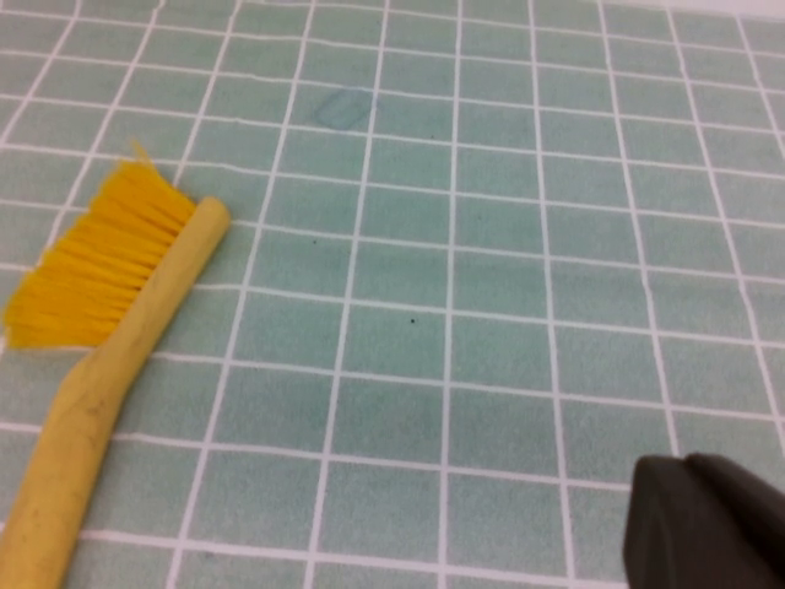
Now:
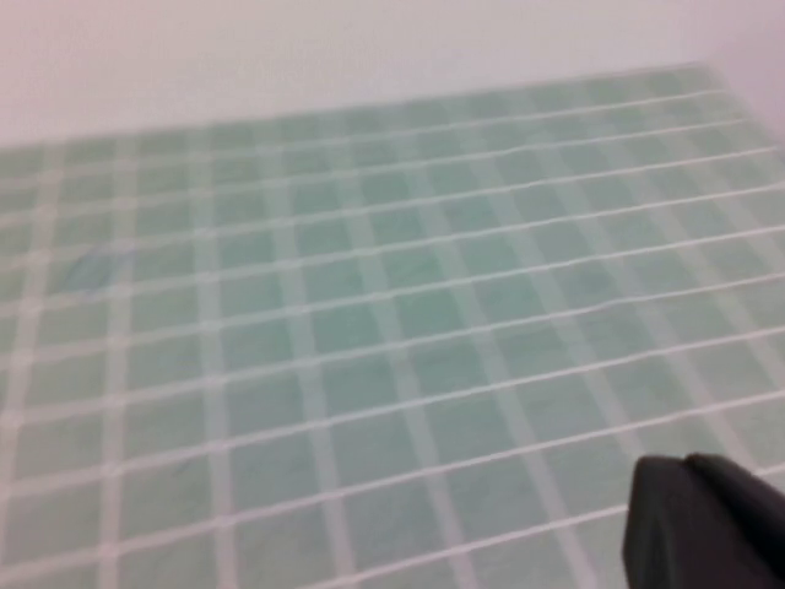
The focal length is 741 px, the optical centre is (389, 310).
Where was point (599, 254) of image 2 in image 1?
out of view
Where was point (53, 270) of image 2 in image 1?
[304, 102]
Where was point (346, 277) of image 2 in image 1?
[589, 180]
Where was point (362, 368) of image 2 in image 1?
[591, 276]
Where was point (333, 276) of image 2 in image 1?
[575, 175]
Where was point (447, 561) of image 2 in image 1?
hidden
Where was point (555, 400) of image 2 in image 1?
out of view
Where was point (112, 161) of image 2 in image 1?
[372, 5]
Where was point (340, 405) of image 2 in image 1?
[563, 306]
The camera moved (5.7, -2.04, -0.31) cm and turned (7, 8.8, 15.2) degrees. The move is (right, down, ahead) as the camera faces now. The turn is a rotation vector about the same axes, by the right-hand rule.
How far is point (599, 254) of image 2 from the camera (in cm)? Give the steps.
Match in image 1: out of view, so can't triangulate
Depth by eye ≈ 46.4 cm
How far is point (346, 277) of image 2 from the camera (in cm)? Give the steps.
Match in image 1: (589, 180)
Lens distortion: small
Without the rotation = (589, 180) rotated by (-7, -8.8, -15.2) degrees = (442, 242)
Parallax in x = 442 − 346 = 96 px
Pixels from centre = 442 − 389 = 53 px
Depth = (focal length × move right − pixels from centre × move ahead) ÷ parallax = (741 × 5.7 − 53 × (-0.31)) ÷ 96 = (4223.7 − (-16.43)) ÷ 96 = 4240.13 ÷ 96 = 44.2 cm
